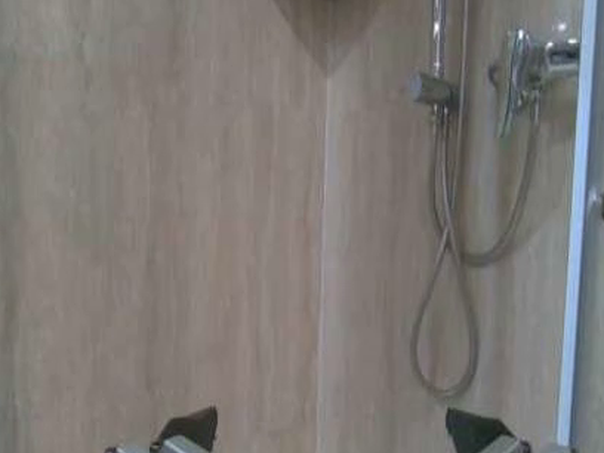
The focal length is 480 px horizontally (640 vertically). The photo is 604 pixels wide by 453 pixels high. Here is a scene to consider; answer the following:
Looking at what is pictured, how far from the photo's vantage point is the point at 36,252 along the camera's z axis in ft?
2.659

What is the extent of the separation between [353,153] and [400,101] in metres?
0.154

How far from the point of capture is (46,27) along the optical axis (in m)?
0.816

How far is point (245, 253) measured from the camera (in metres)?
1.036

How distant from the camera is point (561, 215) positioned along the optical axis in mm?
747

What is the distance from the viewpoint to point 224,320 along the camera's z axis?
1.011 meters

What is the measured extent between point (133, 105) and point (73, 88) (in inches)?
4.04

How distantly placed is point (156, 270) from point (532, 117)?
69.8 cm

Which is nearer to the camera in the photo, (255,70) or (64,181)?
(64,181)

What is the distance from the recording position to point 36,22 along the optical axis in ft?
2.649

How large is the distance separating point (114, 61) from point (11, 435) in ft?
1.689

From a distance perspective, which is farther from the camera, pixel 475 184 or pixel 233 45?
pixel 233 45

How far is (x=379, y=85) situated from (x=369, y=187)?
0.164 meters

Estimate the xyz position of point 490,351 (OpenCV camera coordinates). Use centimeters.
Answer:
(33.8, 16.9, 84.8)

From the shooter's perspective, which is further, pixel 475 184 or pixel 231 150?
pixel 231 150

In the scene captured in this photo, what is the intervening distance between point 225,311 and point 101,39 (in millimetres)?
452

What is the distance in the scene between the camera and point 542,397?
77.5cm

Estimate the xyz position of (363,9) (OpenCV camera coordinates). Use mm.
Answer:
(134, -353, 1069)

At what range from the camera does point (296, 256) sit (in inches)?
43.87

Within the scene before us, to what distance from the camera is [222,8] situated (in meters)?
0.996

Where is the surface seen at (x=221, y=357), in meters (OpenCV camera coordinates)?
(-0.171, 0.209, 1.010)
